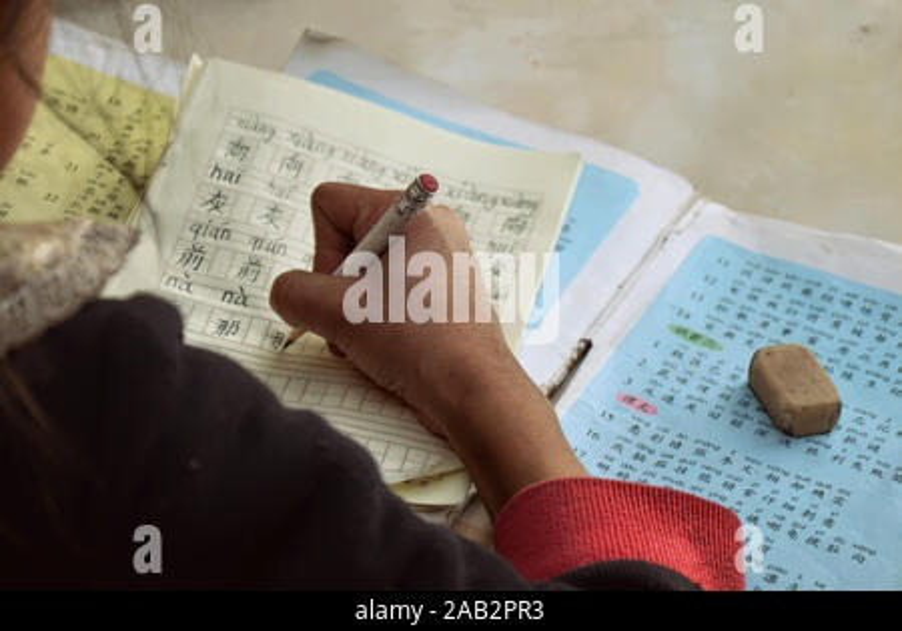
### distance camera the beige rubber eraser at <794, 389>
56.8 cm

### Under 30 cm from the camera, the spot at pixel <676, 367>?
no

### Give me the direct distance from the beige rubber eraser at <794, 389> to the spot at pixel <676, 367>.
4.6 cm

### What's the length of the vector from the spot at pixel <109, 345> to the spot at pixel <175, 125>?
25.4 cm

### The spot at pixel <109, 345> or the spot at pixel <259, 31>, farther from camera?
the spot at pixel <259, 31>

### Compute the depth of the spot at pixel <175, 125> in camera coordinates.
65.2 cm

